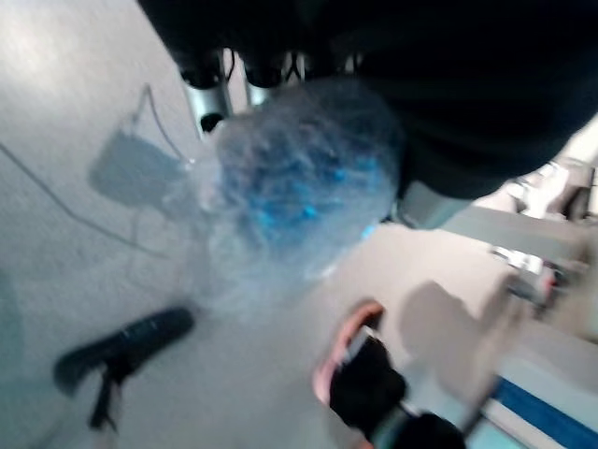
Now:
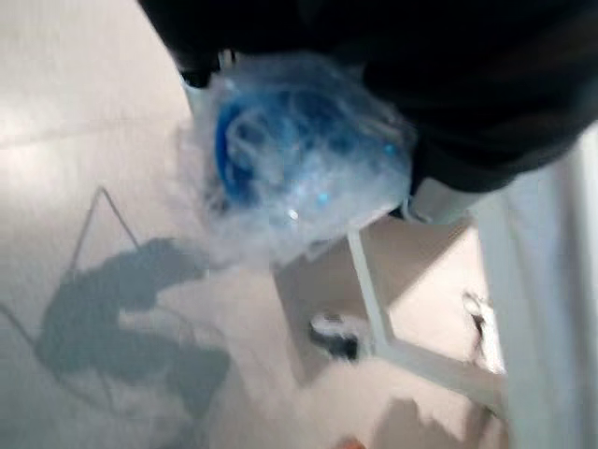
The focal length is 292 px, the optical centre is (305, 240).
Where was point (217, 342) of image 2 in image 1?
hidden
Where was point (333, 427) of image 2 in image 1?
[355, 291]
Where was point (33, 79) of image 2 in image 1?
out of view
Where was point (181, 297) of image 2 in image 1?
[175, 139]
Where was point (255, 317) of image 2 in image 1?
hidden
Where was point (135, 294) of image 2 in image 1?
[115, 128]
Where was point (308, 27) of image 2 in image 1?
on the gripper
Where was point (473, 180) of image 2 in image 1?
on the gripper
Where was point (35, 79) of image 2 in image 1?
out of view
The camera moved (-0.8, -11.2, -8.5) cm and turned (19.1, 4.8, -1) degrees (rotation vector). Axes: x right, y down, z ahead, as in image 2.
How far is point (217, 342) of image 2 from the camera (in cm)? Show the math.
In image 1: hidden, so can't triangulate
Depth by eye ~ 59.1 cm
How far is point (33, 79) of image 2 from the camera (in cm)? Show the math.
In image 1: out of view, so can't triangulate
Depth by eye ~ 42.7 cm
